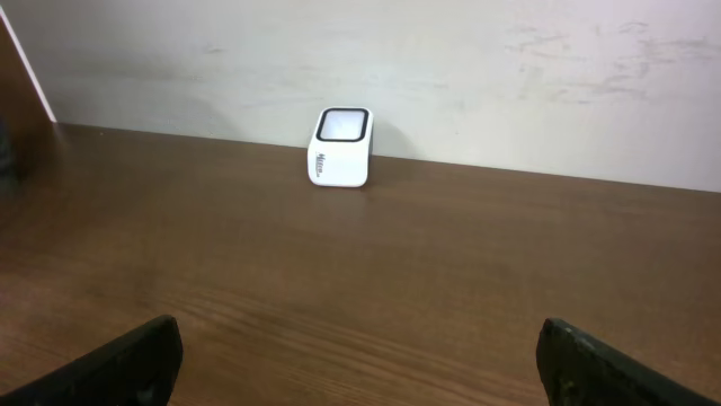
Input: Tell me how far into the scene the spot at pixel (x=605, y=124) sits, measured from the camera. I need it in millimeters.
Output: approx. 514 millimetres
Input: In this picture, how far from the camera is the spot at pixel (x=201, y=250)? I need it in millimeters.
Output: approx. 423 millimetres
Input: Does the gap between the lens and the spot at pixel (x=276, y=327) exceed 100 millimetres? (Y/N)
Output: Y
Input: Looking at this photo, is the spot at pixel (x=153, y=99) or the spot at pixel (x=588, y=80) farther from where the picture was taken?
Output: the spot at pixel (x=153, y=99)
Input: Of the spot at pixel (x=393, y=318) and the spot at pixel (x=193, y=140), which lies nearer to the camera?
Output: the spot at pixel (x=393, y=318)
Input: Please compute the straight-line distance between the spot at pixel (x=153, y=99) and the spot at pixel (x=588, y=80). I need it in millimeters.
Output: approx. 799 millimetres
